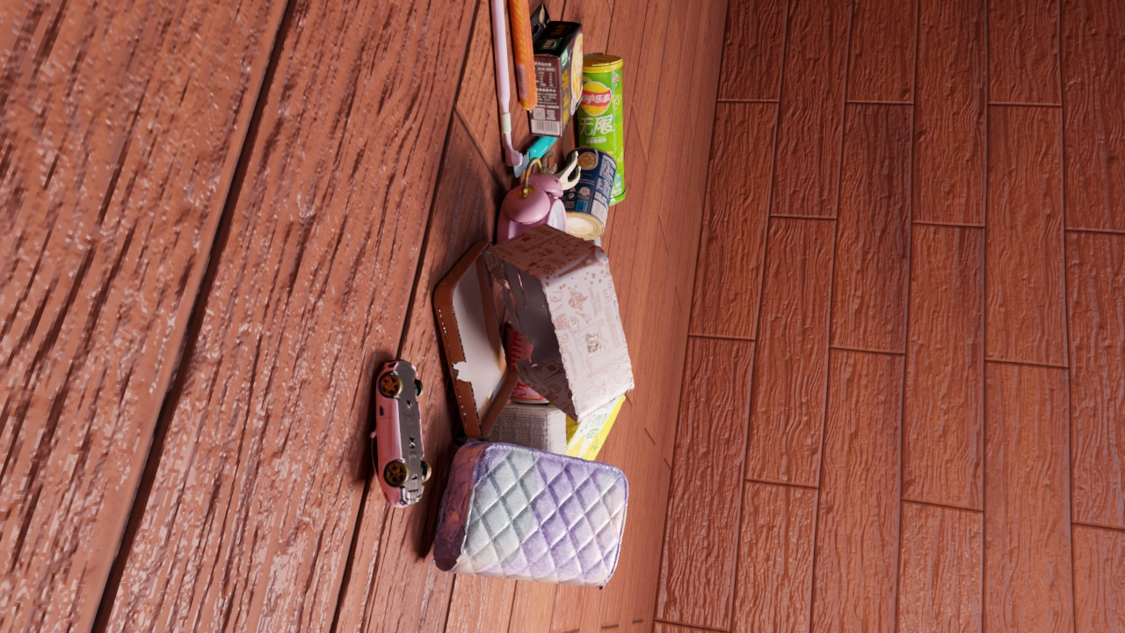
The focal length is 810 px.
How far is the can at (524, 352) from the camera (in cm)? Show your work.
Endpoints: (511, 325), (516, 403)
Real size ≈ 9.4 cm
Size in the image = sqrt((516 - 511)^2 + (403 - 325)^2) = 78 px
Distance from the camera = focal length * real size / size in the image = 810 * 9.4 / 78 = 97.6 cm
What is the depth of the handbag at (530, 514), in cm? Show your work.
Endpoints: (442, 503), (625, 523)
Real size ≈ 19.2 cm
Size in the image = sqrt((625 - 442)^2 + (523 - 503)^2) = 184 px
Distance from the camera = focal length * real size / size in the image = 810 * 19.2 / 184 = 84.5 cm
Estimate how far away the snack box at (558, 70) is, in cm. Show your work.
Endpoints: (544, 5), (541, 136)
Real size ≈ 16.2 cm
Size in the image = sqrt((544 - 541)^2 + (136 - 5)^2) = 131 px
Distance from the camera = focal length * real size / size in the image = 810 * 16.2 / 131 = 100.2 cm
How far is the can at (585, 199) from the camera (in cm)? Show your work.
Endpoints: (595, 149), (579, 238)
Real size ≈ 12.7 cm
Size in the image = sqrt((595 - 579)^2 + (238 - 149)^2) = 90 px
Distance from the camera = focal length * real size / size in the image = 810 * 12.7 / 90 = 114.3 cm
